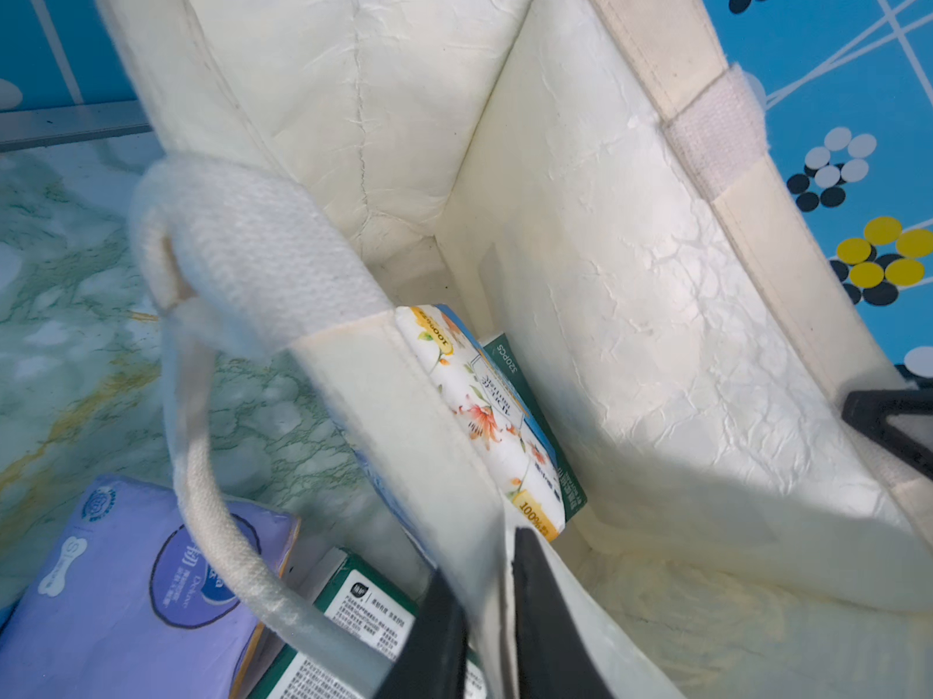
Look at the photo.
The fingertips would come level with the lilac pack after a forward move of 3.8 centimeters.
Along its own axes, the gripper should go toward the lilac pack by 15.8 centimeters left and 10.0 centimeters down.
